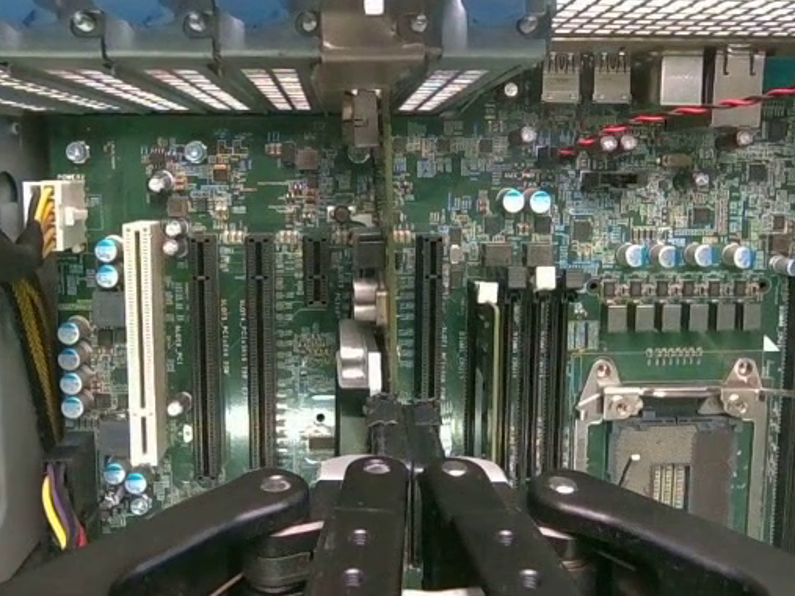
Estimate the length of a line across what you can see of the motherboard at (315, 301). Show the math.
Physical size ≈ 27.5 cm
Endpoints: (59, 297), (789, 309)
Size in the image = sqrt((789 - 59)^2 + (309 - 297)^2) = 730 px
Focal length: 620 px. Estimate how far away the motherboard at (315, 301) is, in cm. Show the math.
Distance from the camera = focal length * physical size / size in the image = 620 * 27.5 / 730 = 23.4 cm
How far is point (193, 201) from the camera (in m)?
0.22
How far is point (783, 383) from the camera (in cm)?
23.8
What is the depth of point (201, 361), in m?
0.23
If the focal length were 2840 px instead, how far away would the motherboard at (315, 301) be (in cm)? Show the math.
Distance from the camera = focal length * physical size / size in the image = 2840 * 27.5 / 730 = 107.0 cm
